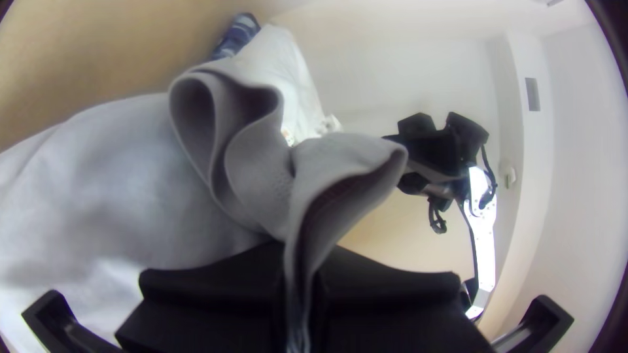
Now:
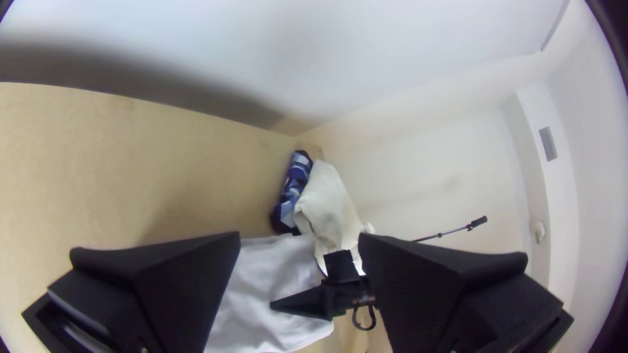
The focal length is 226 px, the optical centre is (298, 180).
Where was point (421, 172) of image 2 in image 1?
[389, 84]
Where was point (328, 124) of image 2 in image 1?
[289, 13]
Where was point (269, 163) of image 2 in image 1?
[198, 20]
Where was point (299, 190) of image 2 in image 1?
[235, 51]
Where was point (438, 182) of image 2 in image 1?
[407, 98]
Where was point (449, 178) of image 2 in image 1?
[420, 97]
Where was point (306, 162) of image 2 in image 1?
[251, 25]
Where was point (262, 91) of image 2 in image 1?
out of view
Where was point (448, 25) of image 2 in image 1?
out of view
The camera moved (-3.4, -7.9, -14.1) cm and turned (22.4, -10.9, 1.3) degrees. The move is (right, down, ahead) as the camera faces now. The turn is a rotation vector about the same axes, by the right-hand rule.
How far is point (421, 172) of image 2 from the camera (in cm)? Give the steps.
Same point in image 1: (389, 84)
Lens distortion: too large to triangulate
Depth by eye ≈ 164.5 cm
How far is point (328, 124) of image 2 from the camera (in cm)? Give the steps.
Same point in image 1: (289, 13)
Lens distortion: too large to triangulate
Depth by eye ≈ 107.9 cm
